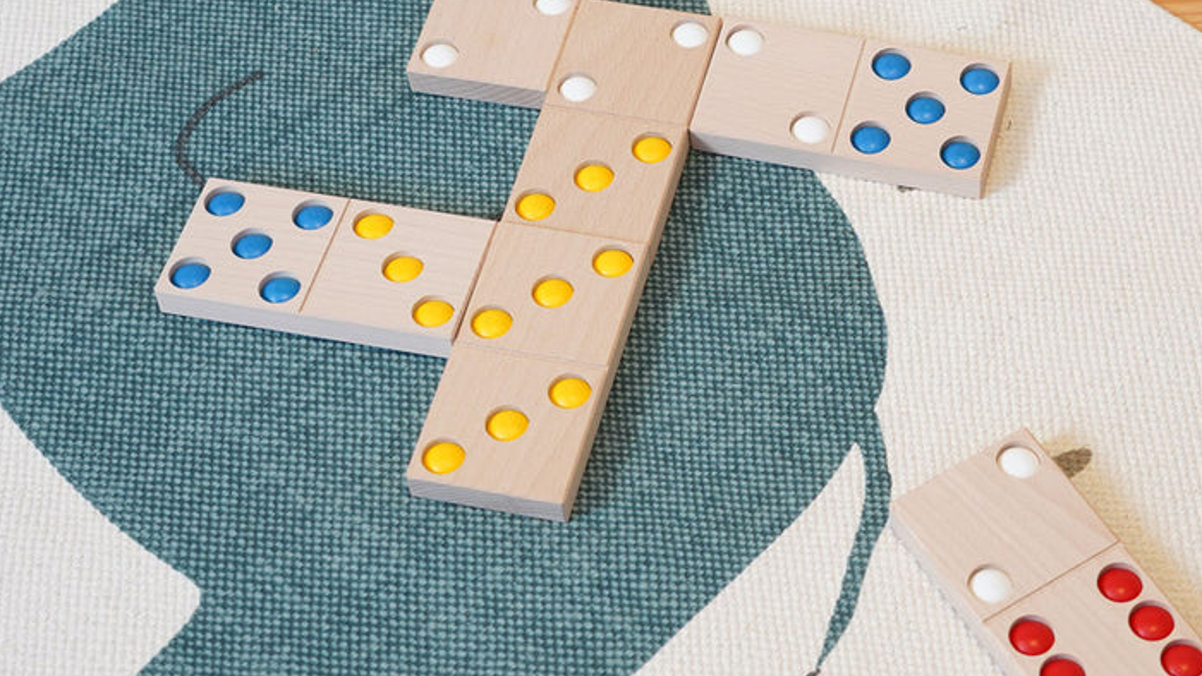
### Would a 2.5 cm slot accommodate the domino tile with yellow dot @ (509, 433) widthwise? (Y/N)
N

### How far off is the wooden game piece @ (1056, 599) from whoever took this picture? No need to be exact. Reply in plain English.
51 cm, roughly.

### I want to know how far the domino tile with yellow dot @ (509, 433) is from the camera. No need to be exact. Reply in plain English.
54 cm, roughly.

